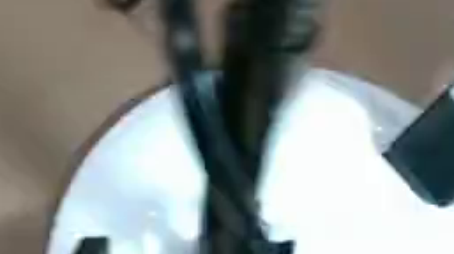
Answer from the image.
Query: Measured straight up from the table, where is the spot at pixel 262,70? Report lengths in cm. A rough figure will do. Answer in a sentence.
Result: Its height is 13 cm.
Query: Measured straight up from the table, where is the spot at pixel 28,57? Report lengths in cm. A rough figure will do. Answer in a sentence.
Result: It's 0 cm up.
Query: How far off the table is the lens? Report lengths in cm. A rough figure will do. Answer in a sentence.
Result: The camera is at 20 cm.
